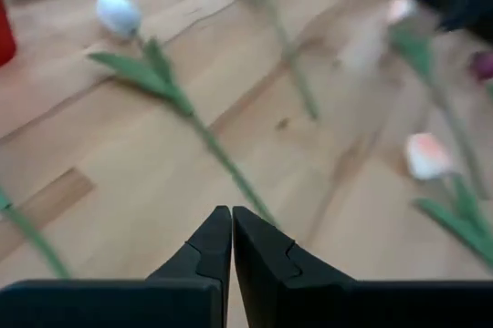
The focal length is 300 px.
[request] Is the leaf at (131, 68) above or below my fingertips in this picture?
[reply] In the picture, the leaf at (131, 68) is above the fingertips.
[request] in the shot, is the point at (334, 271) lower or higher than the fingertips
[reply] The point at (334, 271) is lower in the shot.
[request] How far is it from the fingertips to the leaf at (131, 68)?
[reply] That's about 18.9 centimeters.
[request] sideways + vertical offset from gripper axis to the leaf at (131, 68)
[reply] Shift 7.4 centimeters to the left and 4.8 centimeters up.
